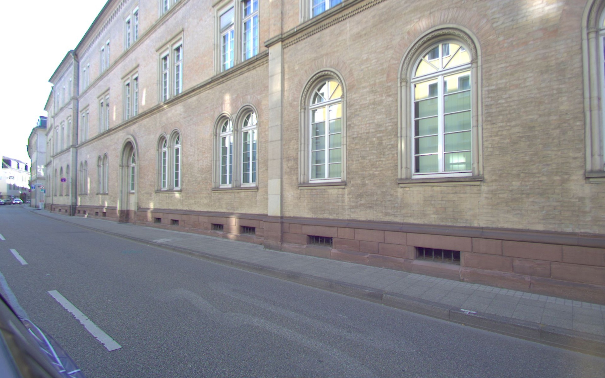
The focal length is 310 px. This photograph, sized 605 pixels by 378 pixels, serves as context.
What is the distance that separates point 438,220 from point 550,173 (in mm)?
1842

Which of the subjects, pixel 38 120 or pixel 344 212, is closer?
pixel 344 212

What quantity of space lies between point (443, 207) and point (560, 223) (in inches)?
66.5

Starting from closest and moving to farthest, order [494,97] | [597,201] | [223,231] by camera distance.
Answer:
[597,201], [494,97], [223,231]

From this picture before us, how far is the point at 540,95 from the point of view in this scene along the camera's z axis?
16.0 ft

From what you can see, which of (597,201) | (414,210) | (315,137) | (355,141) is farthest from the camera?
(315,137)

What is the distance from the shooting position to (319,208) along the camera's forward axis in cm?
788

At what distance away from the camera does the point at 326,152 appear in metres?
8.78

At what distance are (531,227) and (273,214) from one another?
19.6 ft

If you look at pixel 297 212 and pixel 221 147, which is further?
pixel 221 147

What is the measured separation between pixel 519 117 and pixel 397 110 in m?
2.14

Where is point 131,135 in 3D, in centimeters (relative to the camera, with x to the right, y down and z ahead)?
(-973, -296, 1836)

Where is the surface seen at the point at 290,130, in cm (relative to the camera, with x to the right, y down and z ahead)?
(-21, -155, 870)

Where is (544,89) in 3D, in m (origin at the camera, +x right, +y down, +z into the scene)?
(3.82, -1.48, 4.87)

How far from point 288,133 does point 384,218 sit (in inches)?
141

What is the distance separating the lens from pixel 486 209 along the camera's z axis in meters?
5.36

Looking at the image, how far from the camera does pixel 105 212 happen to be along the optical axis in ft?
69.6

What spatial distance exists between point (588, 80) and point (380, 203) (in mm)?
3749

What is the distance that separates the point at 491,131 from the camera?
17.5 ft

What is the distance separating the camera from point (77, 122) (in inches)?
1091

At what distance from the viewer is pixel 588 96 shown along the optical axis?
451cm

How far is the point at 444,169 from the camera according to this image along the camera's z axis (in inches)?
239

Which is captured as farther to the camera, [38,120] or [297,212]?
[38,120]
